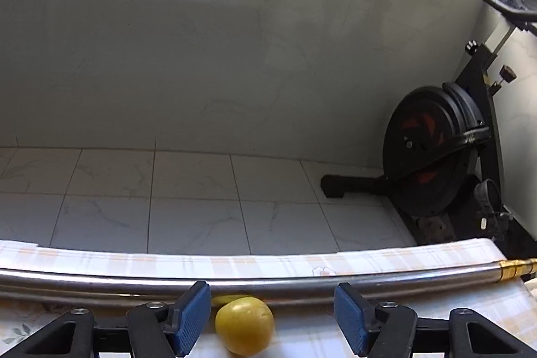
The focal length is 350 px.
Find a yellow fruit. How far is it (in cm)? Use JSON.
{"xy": [243, 331], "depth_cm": 24.8}
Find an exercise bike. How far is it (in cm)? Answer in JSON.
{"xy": [437, 154], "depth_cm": 101.3}
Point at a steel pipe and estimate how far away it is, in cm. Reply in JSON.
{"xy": [70, 283], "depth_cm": 24.7}
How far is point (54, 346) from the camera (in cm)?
7.4
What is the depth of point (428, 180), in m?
1.078
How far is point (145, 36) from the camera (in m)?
0.983
